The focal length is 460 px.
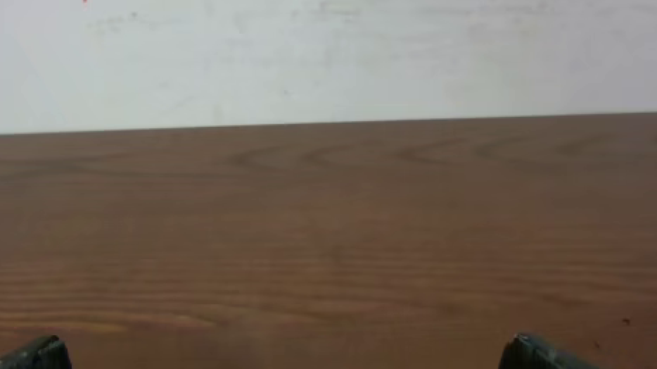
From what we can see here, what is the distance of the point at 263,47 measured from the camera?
556 millimetres

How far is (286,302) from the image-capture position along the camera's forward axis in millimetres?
333

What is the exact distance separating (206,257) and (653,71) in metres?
0.639

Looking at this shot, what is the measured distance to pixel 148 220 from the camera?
16.18 inches

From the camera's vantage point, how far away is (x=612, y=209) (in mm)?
462

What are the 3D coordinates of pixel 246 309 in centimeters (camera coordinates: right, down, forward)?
(-5.9, 9.0, 32.5)

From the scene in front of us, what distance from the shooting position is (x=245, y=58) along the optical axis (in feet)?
1.834

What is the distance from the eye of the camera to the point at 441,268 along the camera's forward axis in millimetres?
373

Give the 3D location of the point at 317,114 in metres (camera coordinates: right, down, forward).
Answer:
(-0.016, -0.092, 0.611)

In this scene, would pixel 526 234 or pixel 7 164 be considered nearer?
pixel 526 234

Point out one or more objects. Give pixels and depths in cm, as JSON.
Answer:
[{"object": "pale wall", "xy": [284, 28], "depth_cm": 54.9}]

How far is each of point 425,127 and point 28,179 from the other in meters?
0.479

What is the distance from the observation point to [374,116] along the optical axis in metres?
0.623

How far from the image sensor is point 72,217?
1.345 ft

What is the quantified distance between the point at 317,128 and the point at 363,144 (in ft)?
0.237

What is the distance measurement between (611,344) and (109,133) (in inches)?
22.11

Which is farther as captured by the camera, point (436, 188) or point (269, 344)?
point (436, 188)

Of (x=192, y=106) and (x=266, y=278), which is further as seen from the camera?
(x=192, y=106)
